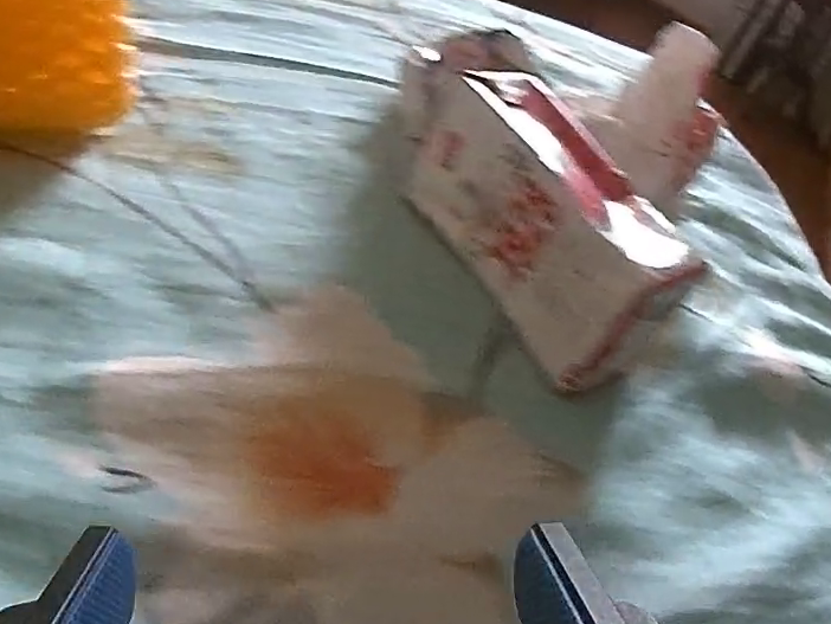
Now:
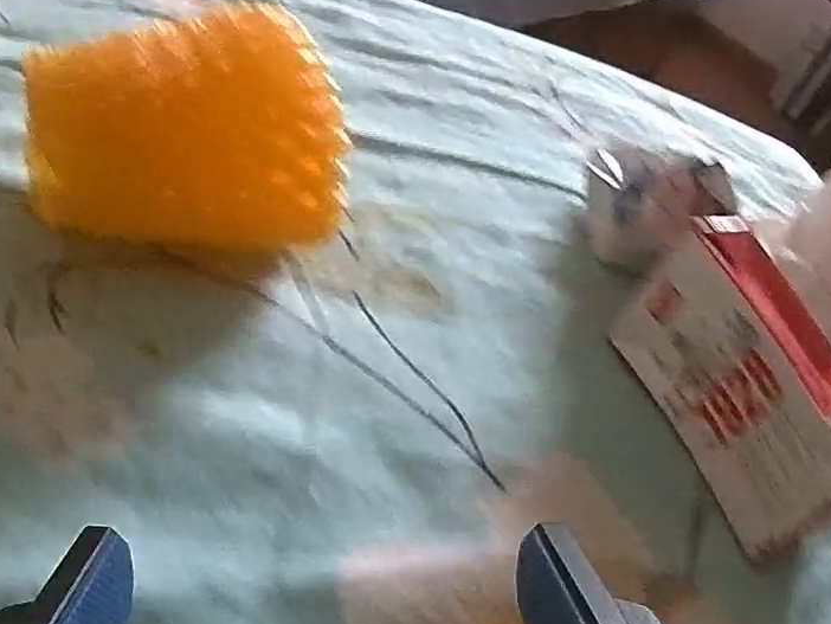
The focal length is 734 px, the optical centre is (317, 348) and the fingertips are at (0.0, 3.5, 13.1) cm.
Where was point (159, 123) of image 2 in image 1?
out of view
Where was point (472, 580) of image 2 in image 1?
[231, 385]
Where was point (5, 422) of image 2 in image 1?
out of view
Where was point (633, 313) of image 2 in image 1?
[425, 168]
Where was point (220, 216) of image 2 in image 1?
[22, 98]
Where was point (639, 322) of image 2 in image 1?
[432, 176]
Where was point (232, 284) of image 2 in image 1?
[42, 160]
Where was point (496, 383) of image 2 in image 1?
[281, 230]
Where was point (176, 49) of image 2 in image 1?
out of view
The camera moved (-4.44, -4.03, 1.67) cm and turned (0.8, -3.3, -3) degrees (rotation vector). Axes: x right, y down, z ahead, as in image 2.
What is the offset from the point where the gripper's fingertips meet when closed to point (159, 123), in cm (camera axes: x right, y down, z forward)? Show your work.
In image 1: out of view, so can't triangulate
Depth by eye ~ 15.8 cm
Right of the camera ~ -3.6 cm
Down from the camera ~ -5.1 cm
From the fingertips = (right, down, depth) - fingertips = (-3.6, -5.1, 15.8) - (0.0, 3.5, 13.1) = (-3.6, -8.6, 2.7) cm
Between the fingers? no
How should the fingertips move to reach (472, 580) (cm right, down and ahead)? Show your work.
In image 1: (231, 385)
Lens distortion: small
Without the rotation = (231, 385) rotated by (-0.8, 3.3, 3) degrees = (271, 392)
Disparity in x = 271 - 472 = -201 px
Pixels from centre = 271 - 317 = -46 px
Depth = (focal length * move right - pixels from centre * move ahead) / disparity = (734 * (-4.44) - (-46) * 1.67) / (-201) = (-3258.96 - (-76.82)) / (-201) = -3182.14 / (-201) = 15.8 cm
Right of the camera ~ 3.5 cm
Down from the camera ~ 5.3 cm
From the fingertips = (right, down, depth) - fingertips = (3.5, 5.3, 15.8) - (0.0, 3.5, 13.1) = (3.5, 1.8, 2.7) cm
Between the fingers? no
